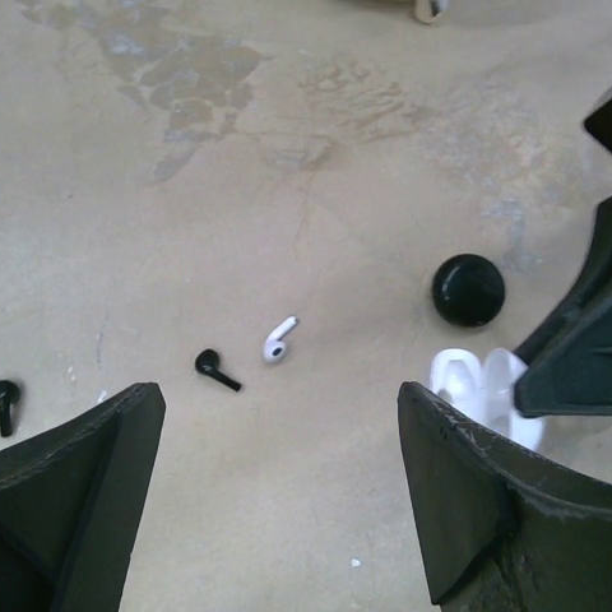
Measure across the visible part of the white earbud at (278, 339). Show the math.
Actual size ~ 3.0 cm
Endpoints: (269, 362), (287, 319)
Size in the image = sqrt((287 - 269)**2 + (362 - 319)**2) = 47 px
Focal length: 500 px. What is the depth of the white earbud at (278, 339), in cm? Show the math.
Distance = focal length * actual size / size in the image = 500 * 3.0 / 47 = 31.9 cm
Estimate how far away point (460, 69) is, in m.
0.363
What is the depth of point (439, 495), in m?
0.103
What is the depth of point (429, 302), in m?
0.335
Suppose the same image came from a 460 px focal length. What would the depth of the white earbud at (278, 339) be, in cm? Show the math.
Distance = focal length * actual size / size in the image = 460 * 3.0 / 47 = 29.4 cm
